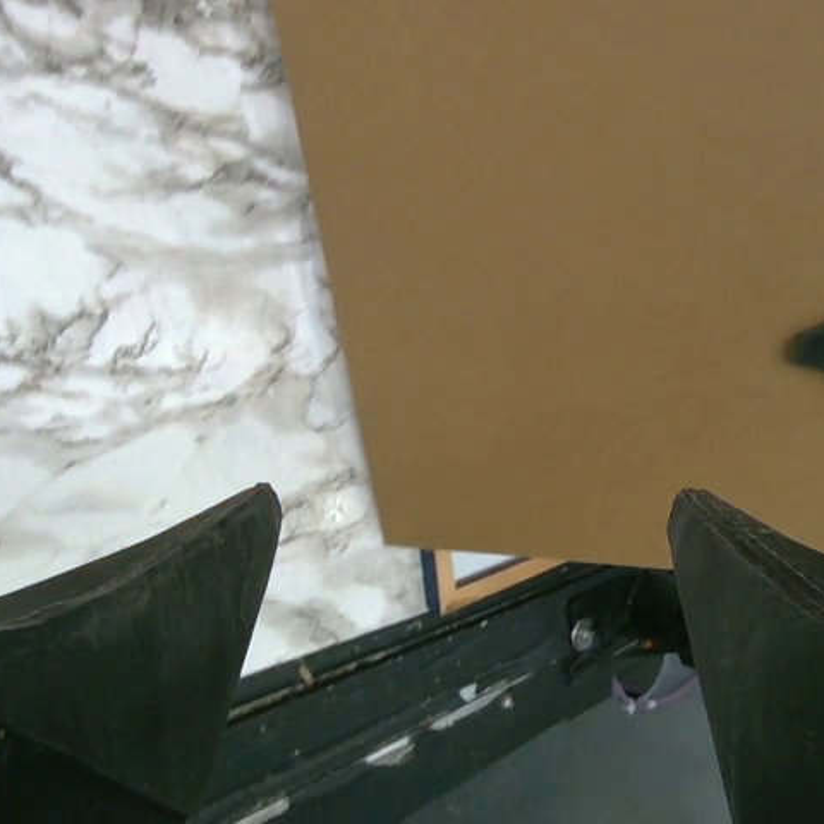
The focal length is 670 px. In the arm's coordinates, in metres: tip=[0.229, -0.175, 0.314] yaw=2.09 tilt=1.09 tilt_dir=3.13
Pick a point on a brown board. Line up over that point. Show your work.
Brown board: at (591, 205)
Spot straight below the gripper: (120, 456)
Gap right in the picture ≈ 0.159 m
Gap up in the picture ≈ 0.123 m
Picture right, in the arm's axes = (cos(yaw), sin(yaw)) = (cos(2.09), sin(2.09)) = (-0.496, 0.868)
Picture up, in the arm's axes = (-sin(yaw), cos(yaw)) = (-0.868, -0.496)
Move = gap right * picture right + gap up * picture up = 0.159 * (-0.496, 0.868) + 0.123 * (-0.868, -0.496) = (-0.186, 0.077) m
Goal = tip + move = (0.229, -0.175) + (-0.186, 0.077) = (0.043, -0.098) m
Distance to move = sqrt((-0.186)^2 + 0.077^2) = 0.201 m
Lined up before the move (within 0.02 m)? 0.201 >= 0.02, so no
